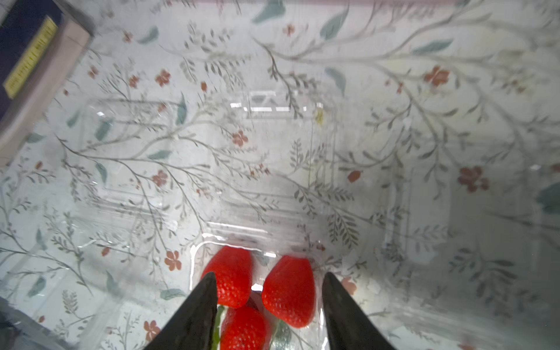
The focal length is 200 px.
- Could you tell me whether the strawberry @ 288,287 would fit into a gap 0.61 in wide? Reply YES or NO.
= NO.
